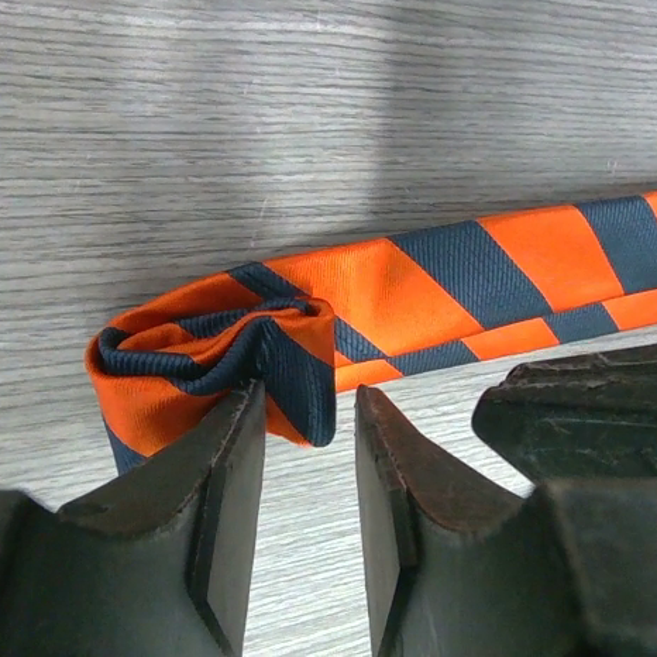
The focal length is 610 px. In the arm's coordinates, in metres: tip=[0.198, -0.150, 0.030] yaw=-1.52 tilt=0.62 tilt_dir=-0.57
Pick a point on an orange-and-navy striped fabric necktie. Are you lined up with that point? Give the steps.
Orange-and-navy striped fabric necktie: at (323, 322)
Where the gripper would land, going straight down: (307, 395)
Error right in the picture ≈ 0.001 m
Error up in the picture ≈ 0.022 m
Picture right, in the arm's axes = (cos(yaw), sin(yaw)) = (cos(-1.52), sin(-1.52)) = (0.051, -0.999)
Picture up, in the arm's axes = (-sin(yaw), cos(yaw)) = (0.999, 0.051)
Move = error right × picture right + error up × picture up = 0.001 × (0.051, -0.999) + 0.022 × (0.999, 0.051) = (0.022, 0.000) m
New position = tip + move = (0.198, -0.150) + (0.022, 0.000) = (0.220, -0.150) m
Distance to move = √(0.022² + 0.000²) = 0.022 m
Lined up (within 0.02 m)? 0.022 ≥ 0.02, so no
